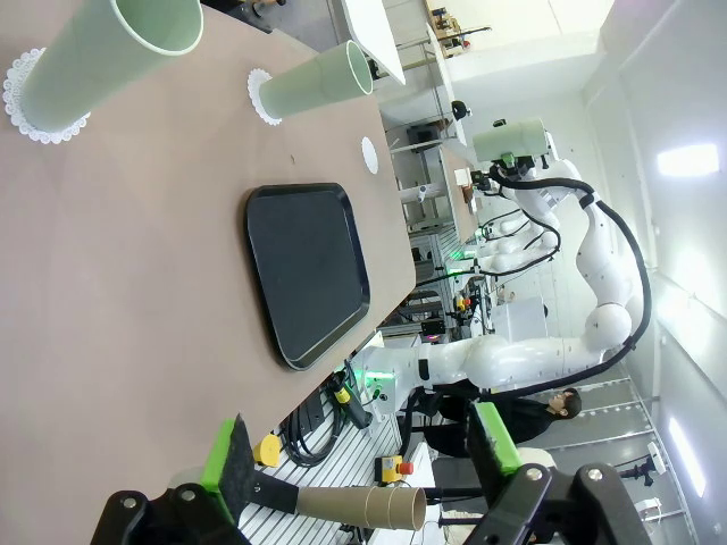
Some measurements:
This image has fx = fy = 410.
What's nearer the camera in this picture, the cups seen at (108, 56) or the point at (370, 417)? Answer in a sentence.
Of the cups seen at (108, 56) and the point at (370, 417), nearest the camera position is the cups seen at (108, 56).
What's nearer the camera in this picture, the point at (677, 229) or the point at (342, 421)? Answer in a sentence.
Of the point at (677, 229) and the point at (342, 421), nearest the camera position is the point at (342, 421).
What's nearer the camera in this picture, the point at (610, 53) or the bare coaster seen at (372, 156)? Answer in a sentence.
Of the point at (610, 53) and the bare coaster seen at (372, 156), nearest the camera position is the bare coaster seen at (372, 156).
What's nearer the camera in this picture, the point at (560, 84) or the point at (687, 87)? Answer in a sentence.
Of the point at (560, 84) and the point at (687, 87), nearest the camera position is the point at (687, 87).
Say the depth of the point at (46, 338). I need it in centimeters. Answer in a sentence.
The depth at the point at (46, 338) is 25.2 centimeters.
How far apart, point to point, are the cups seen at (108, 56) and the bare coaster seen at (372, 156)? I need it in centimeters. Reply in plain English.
Straight-line distance, the cups seen at (108, 56) to the bare coaster seen at (372, 156): 85.7 centimeters.
